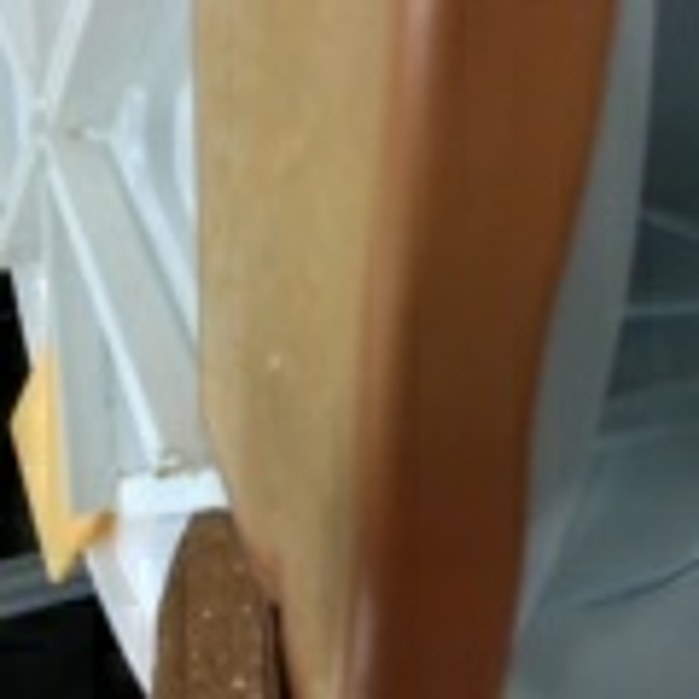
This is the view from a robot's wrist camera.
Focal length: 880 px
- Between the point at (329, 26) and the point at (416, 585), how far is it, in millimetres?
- 39 mm
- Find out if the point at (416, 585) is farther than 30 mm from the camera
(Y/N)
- Y
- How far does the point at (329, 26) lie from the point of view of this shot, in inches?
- 2.5 in
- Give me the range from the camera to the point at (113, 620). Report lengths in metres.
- 0.243 m
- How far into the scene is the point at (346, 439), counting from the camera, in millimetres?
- 66 mm
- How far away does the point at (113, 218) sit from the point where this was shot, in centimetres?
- 16.7 cm
